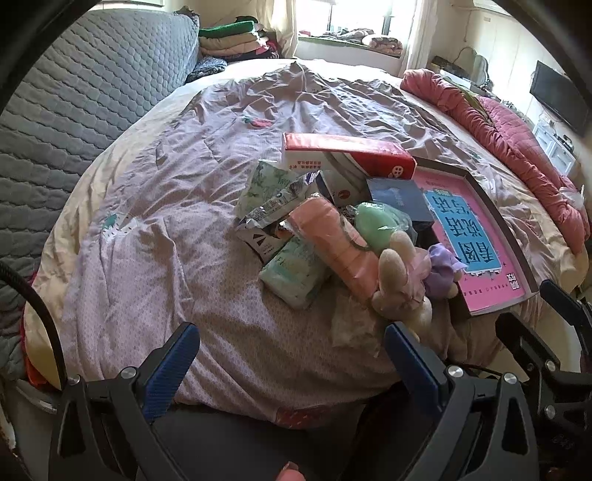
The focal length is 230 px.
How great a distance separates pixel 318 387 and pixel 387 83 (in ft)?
3.510

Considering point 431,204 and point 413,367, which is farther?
point 431,204

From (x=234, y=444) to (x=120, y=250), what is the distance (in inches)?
10.07

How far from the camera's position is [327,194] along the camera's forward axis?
9.78 inches

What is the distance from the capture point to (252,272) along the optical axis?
0.228 m

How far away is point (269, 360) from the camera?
184 millimetres

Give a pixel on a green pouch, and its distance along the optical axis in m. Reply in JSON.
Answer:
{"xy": [377, 224], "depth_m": 0.195}

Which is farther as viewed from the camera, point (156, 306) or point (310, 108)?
point (310, 108)

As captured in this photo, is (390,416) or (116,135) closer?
(390,416)

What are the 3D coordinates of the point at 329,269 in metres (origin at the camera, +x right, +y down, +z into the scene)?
(0.033, 0.010, 0.212)

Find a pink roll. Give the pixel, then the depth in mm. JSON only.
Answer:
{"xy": [333, 241], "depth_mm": 178}

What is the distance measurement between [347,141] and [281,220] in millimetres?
147

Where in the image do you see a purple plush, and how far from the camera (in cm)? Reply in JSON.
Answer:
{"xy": [440, 268], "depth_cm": 19.9}

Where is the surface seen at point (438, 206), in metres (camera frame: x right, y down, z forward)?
(0.243, -0.087, 0.318)

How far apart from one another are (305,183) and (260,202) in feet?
0.194

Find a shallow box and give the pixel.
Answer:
[492,218]

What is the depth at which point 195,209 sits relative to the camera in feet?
0.937

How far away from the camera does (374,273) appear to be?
0.180 metres

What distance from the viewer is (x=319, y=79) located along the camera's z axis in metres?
0.622

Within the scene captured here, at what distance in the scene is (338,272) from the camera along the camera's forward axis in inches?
7.14

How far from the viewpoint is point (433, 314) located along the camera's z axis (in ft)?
0.686

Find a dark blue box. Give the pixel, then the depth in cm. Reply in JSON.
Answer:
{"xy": [400, 195], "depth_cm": 24.3}

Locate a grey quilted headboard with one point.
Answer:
[74, 96]
